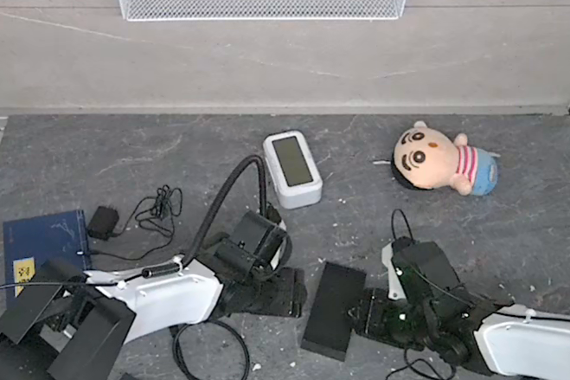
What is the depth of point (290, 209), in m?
1.080
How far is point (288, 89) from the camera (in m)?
1.227
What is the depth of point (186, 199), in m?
1.102
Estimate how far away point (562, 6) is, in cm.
109.1
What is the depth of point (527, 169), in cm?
115.2
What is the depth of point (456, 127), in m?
1.225
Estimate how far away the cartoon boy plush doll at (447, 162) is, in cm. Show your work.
Opposite edges: (394, 147), (500, 178)
Actual size ~ 18.1 cm
Apparent size = sqrt((500 - 394)**2 + (178 - 147)**2) = 110 px
Focal length ~ 630 px
Distance from the camera = focal length * actual size / apparent size = 630 * 18.1 / 110 = 103.7 cm
